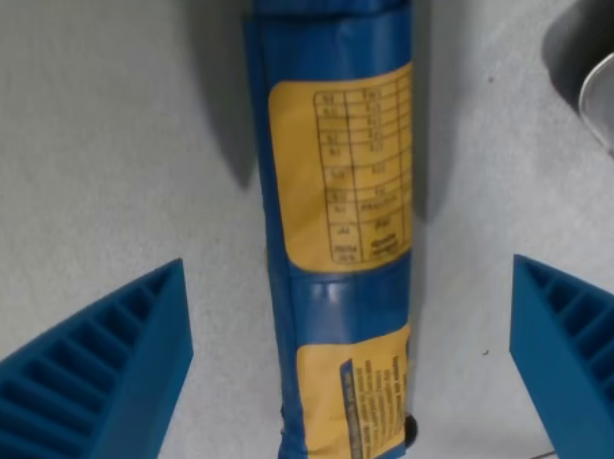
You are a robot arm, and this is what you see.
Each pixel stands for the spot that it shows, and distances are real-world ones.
Give an estimate of the distance between the spot at column 149, row 11 and the spot at column 232, row 168. Tell me briefly.
Somewhere around 1.8 inches.
What depth does the camera see the spot at column 378, row 117 at? Tell me briefly.
That's 7.5 inches.
Estimate how far from the lens the spot at column 435, row 157 is. Tell me briefly.
That's 8.8 inches.
